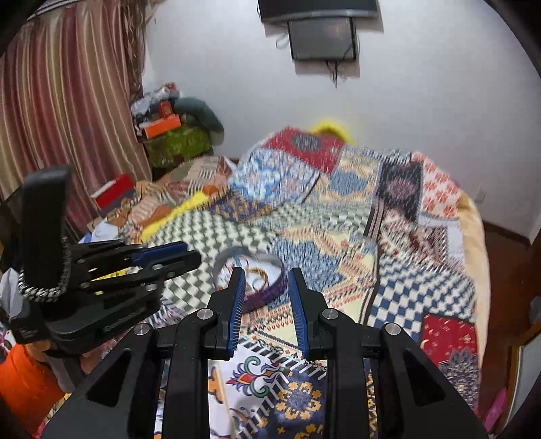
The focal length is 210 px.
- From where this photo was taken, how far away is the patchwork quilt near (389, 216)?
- The estimated depth of the patchwork quilt near (389, 216) from the camera is 39 cm.
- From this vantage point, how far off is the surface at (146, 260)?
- The estimated depth of the surface at (146, 260) from the camera is 17 cm.
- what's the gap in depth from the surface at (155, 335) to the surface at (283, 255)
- The difference in camera distance, the surface at (283, 255) minus the surface at (155, 335), is 25 cm.
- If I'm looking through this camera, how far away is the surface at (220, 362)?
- The distance from the camera to the surface at (220, 362) comes out to 18 cm.
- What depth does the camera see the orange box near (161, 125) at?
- Seen from the camera, the orange box near (161, 125) lies at a depth of 129 cm.
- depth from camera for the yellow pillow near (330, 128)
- Looking through the camera, the yellow pillow near (330, 128) is about 125 cm away.
